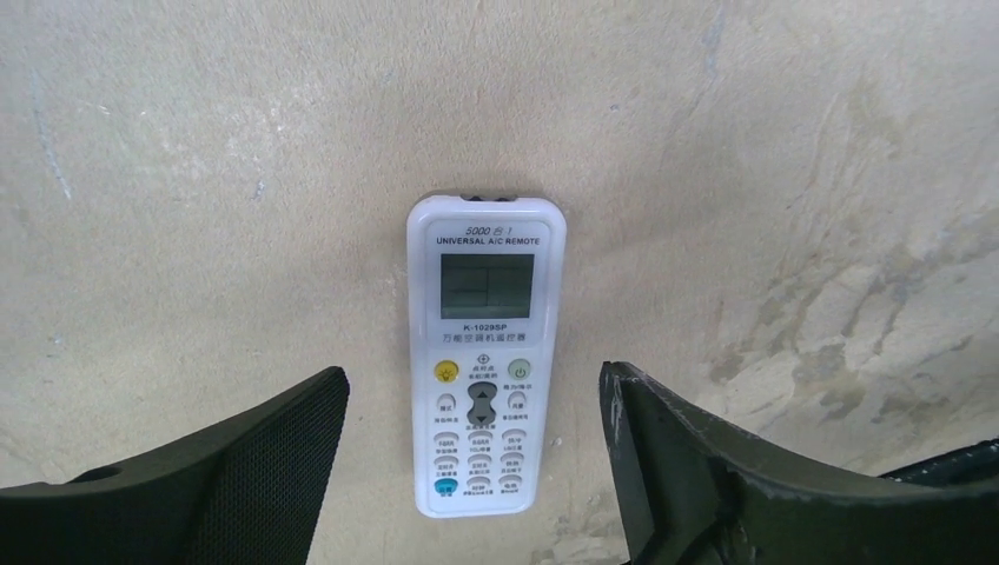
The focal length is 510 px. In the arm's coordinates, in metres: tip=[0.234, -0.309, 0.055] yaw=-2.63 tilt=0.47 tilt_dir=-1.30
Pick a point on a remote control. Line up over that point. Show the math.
Remote control: at (483, 244)
Where the gripper would land: (475, 336)
Gap right in the image ~ 0.003 m
Gap up in the image ~ 0.033 m
Image right, in the arm's axes = (cos(yaw), sin(yaw)) = (cos(-2.63), sin(-2.63)) = (-0.872, -0.490)
Image up, in the arm's axes = (-sin(yaw), cos(yaw)) = (0.490, -0.872)
Move = gap right * image right + gap up * image up = 0.003 * (-0.872, -0.490) + 0.033 * (0.490, -0.872) = (0.014, -0.030) m
Goal = tip + move = (0.234, -0.309) + (0.014, -0.030) = (0.248, -0.339) m
Distance to move = sqrt(0.014**2 + (-0.030)**2) = 0.033 m
Already lined up (within 0.02 m)? 0.033 >= 0.02, so no
